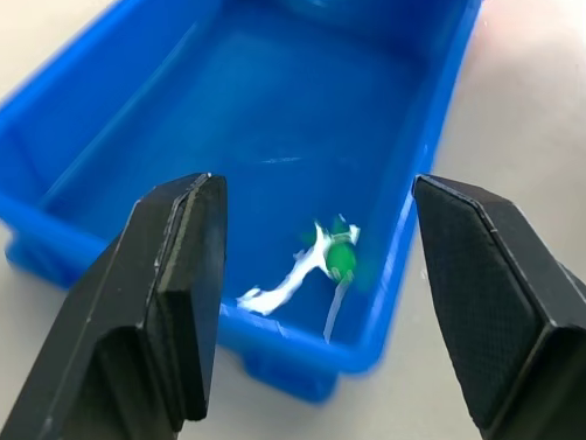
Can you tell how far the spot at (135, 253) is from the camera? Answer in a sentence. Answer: The spot at (135, 253) is at a depth of 6.2 cm.
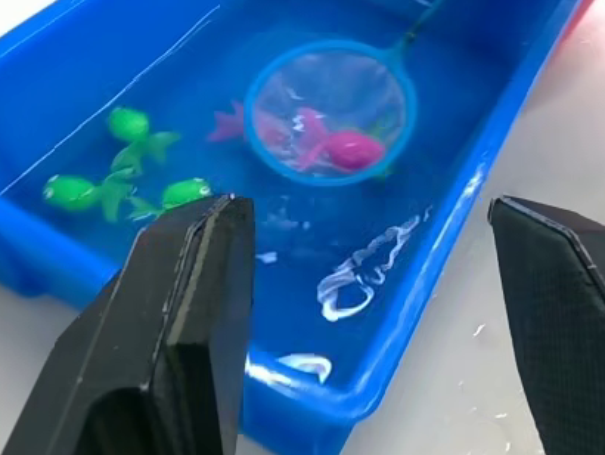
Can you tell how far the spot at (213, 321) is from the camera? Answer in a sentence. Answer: The spot at (213, 321) is at a depth of 6.2 cm.
